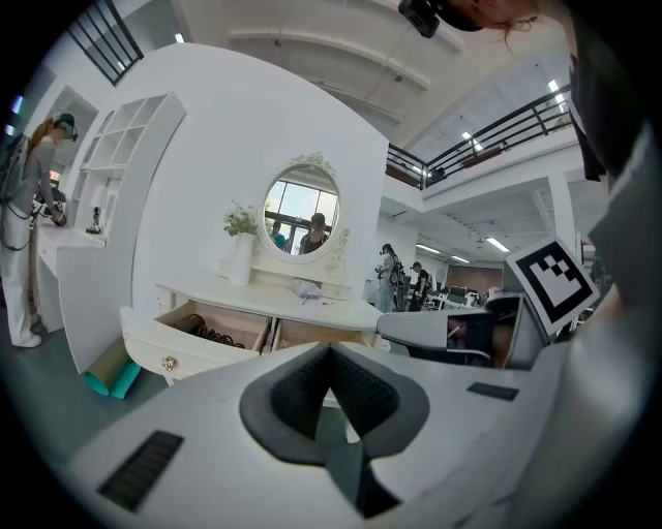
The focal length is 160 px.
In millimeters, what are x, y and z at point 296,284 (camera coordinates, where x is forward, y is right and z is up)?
(773, -166, -124)

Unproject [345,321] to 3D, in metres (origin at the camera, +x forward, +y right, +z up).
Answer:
(0.524, 0.059, -0.217)

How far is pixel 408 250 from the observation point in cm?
420.5

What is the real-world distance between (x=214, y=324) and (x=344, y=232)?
811 mm

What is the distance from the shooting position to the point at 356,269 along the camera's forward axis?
981 millimetres

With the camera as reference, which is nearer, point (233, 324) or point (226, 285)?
point (233, 324)

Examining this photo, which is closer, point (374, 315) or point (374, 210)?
point (374, 315)

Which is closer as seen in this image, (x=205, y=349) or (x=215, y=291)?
(x=205, y=349)

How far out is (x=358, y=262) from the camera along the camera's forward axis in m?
0.99

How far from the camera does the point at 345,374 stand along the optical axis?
0.281 ft

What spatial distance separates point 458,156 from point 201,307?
4474mm

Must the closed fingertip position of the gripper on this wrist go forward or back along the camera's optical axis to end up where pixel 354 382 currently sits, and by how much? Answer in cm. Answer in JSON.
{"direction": "back", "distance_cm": 3.3}

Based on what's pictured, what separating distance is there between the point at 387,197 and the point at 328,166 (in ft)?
7.32

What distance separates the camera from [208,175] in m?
0.78

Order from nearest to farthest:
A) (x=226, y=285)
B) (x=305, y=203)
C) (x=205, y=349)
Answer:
(x=205, y=349) < (x=226, y=285) < (x=305, y=203)

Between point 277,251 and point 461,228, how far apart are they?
4.40 meters

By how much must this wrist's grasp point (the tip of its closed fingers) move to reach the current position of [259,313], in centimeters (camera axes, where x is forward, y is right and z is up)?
(37.1, -24.2, -12.5)

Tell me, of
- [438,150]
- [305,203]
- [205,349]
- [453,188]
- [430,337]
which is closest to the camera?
[430,337]

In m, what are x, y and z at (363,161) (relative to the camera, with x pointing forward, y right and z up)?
(0.983, 0.243, 0.699)

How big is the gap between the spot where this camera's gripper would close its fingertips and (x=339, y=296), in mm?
724

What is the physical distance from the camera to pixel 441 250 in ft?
15.19

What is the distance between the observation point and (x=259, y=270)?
754 millimetres

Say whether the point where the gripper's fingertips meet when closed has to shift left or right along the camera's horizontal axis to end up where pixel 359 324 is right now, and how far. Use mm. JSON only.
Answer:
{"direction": "right", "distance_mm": 101}

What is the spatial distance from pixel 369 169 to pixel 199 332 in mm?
1263

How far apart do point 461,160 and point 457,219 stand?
1.40 m

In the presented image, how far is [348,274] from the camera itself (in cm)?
95.8

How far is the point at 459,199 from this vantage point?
6.651 feet
